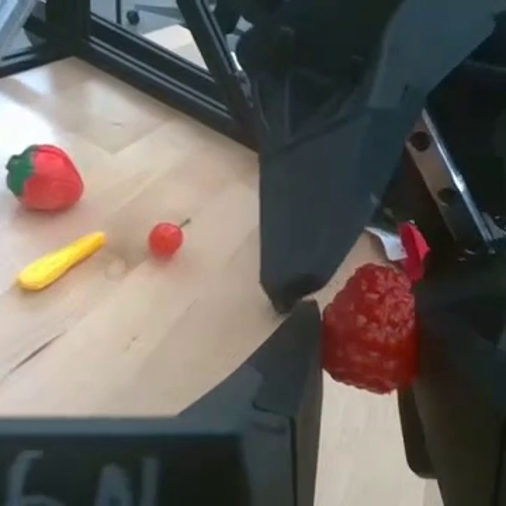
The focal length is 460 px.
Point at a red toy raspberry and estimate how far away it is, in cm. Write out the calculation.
Location: (370, 326)
Edge pixels: (368, 389), (372, 264)
Span in the image = sqrt((372 - 368)^2 + (389 - 264)^2) = 125 px
Physical span ≈ 2.7 cm
Distance = focal length * physical span / span in the image = 460 * 2.7 / 125 = 9.9 cm
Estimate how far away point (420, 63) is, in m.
0.091
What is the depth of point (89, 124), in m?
0.415
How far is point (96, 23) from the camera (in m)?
0.490
